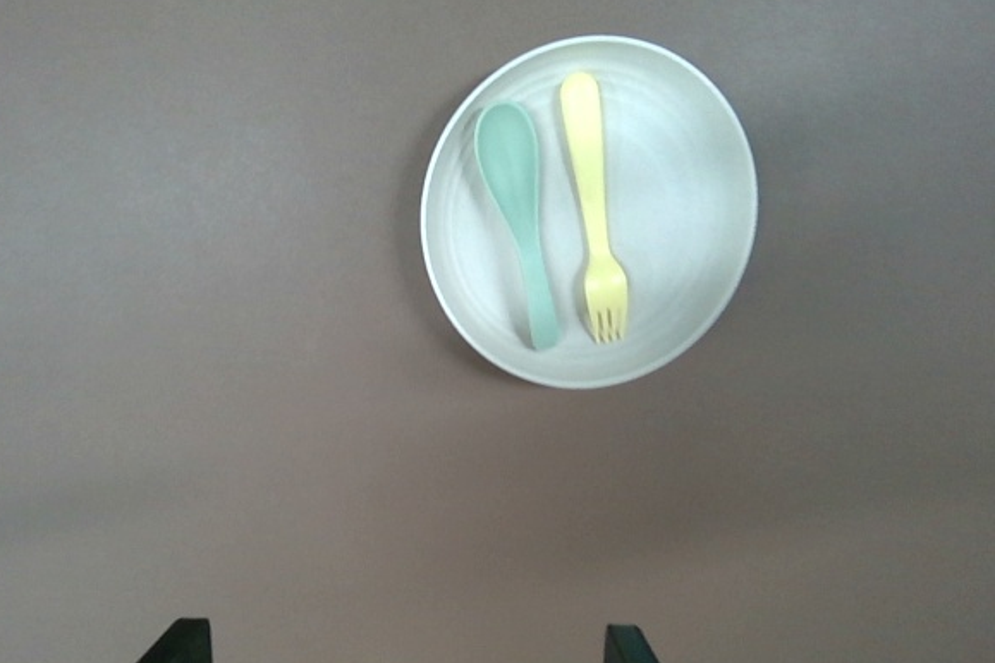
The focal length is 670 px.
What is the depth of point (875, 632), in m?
0.524
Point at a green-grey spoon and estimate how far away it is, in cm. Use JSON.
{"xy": [507, 153], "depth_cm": 38.4}
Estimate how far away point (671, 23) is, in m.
0.382
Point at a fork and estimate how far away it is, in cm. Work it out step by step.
Pixel: (579, 98)
Edges: (579, 72), (613, 341)
Apparent size = sqrt((613 - 579)^2 + (341 - 72)^2) = 271 px
Real size: about 16.0 cm
Distance from the camera = focal length * real size / apparent size = 670 * 16.0 / 271 = 39.6 cm
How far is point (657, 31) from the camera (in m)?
0.383
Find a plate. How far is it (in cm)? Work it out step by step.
Pixel: (679, 164)
Edges: (589, 36), (589, 387)
Apparent size = 387 - 36 = 351 px
Real size: about 20.2 cm
Distance from the camera = focal length * real size / apparent size = 670 * 20.2 / 351 = 38.6 cm
